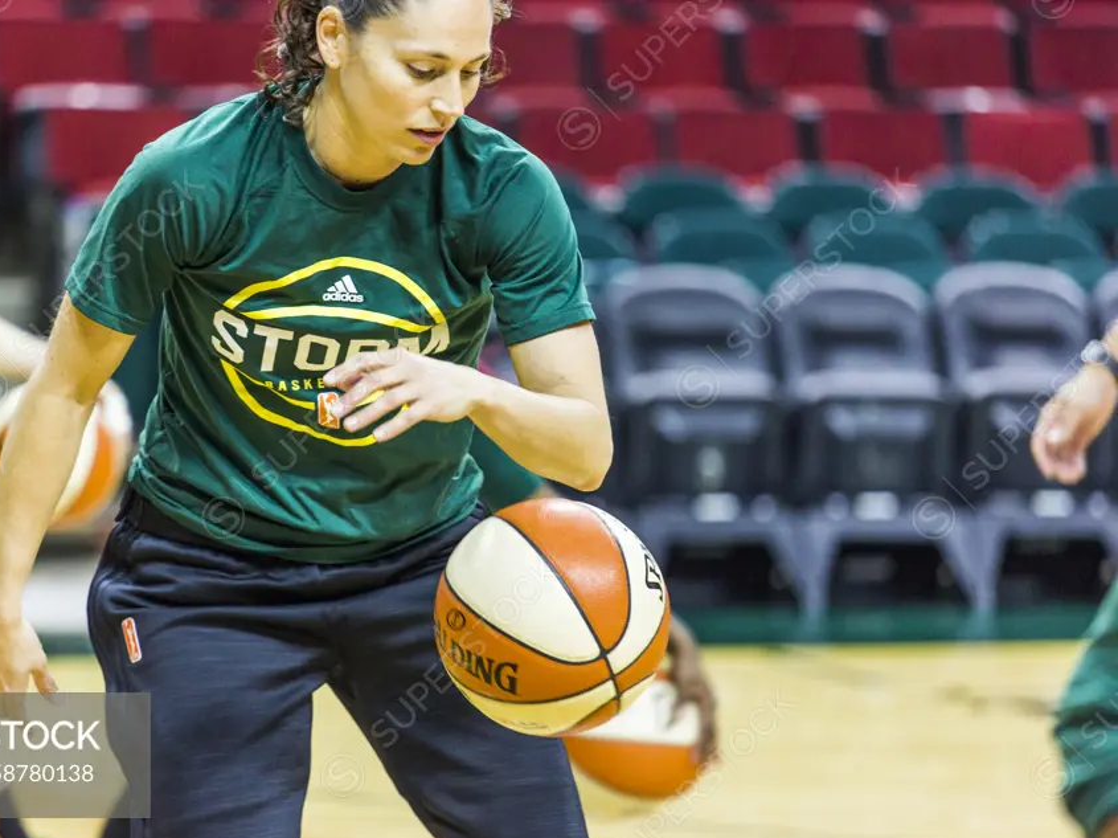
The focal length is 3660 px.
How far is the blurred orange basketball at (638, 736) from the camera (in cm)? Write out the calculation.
Endpoints: (588, 780), (695, 705)
Physical size ~ 24.3 cm
Size in pixels = sqrt((695 - 588)**2 + (780 - 705)**2) = 131 px
Depth = focal length * physical size / size in pixels = 3660 * 24.3 / 131 = 678.9 cm
